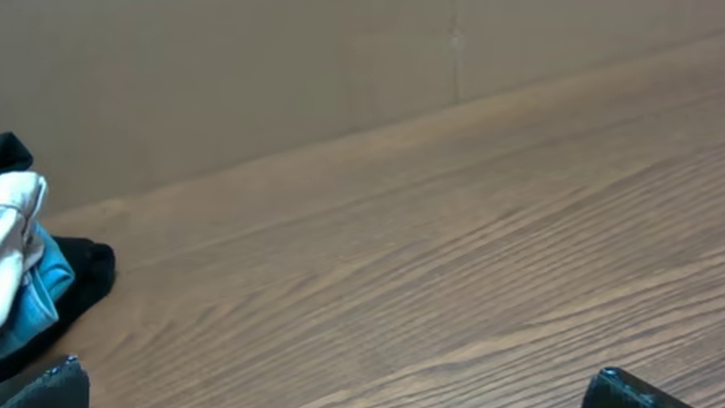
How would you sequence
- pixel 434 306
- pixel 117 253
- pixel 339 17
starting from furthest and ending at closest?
pixel 339 17
pixel 117 253
pixel 434 306

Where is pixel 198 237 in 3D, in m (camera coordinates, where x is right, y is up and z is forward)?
(-0.156, -0.031, 0.491)

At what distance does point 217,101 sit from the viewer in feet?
1.925

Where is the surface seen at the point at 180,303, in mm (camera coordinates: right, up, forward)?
(-144, -79, 410)

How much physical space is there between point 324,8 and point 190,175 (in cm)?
24.6

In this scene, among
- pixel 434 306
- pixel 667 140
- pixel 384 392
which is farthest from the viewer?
pixel 667 140

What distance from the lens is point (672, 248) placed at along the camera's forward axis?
39.3 centimetres

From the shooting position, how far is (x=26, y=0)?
0.481m

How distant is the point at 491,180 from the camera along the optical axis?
0.512 m

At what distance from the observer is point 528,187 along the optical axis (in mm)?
494

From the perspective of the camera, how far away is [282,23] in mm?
577

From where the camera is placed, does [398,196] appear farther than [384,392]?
Yes

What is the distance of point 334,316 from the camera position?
14.79 inches

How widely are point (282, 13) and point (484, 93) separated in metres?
0.292

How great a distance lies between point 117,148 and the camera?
0.568 meters

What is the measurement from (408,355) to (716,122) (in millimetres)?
443

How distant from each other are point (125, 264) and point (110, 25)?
0.244 meters

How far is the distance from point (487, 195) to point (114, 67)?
1.308 ft

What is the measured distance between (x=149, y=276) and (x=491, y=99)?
0.472 meters

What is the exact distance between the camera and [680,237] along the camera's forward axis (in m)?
0.403

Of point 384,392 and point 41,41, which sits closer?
point 384,392

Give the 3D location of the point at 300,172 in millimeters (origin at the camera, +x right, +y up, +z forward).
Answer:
(-70, 35, 580)

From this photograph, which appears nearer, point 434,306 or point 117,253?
point 434,306
